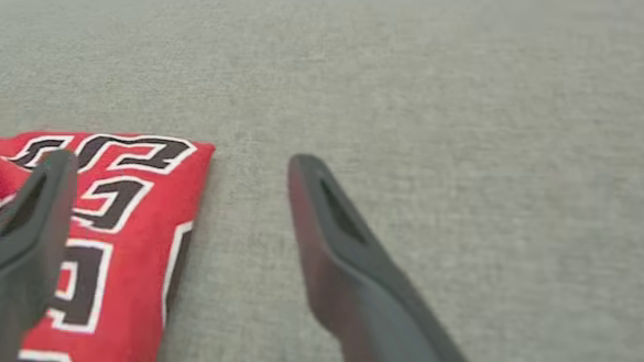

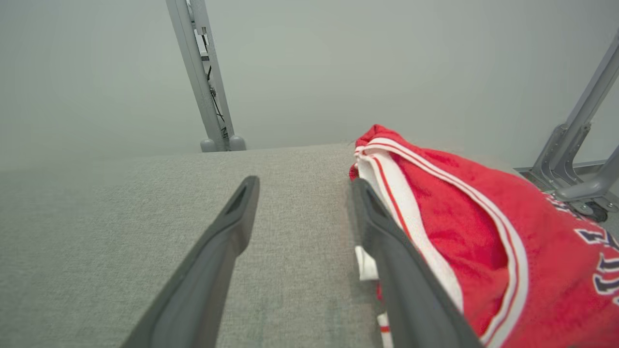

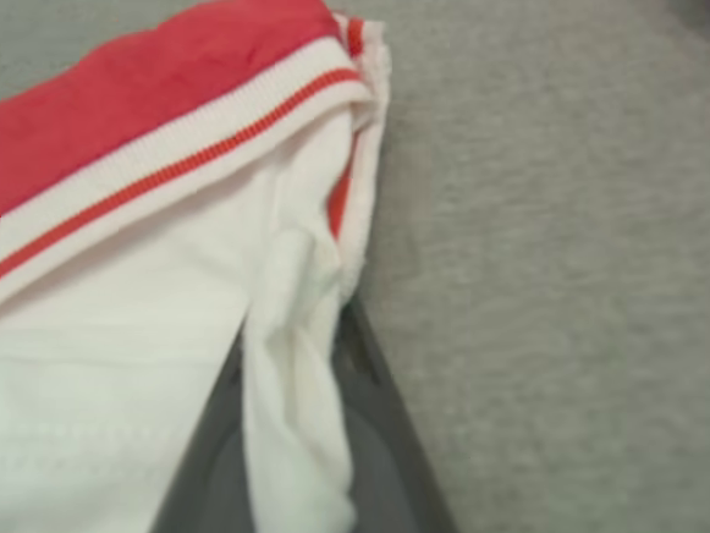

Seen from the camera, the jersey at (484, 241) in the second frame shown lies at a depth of 14 cm.
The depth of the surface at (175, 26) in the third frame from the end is 30 cm.
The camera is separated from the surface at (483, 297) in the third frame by 10 cm.
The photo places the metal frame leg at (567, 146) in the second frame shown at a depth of 68 cm.
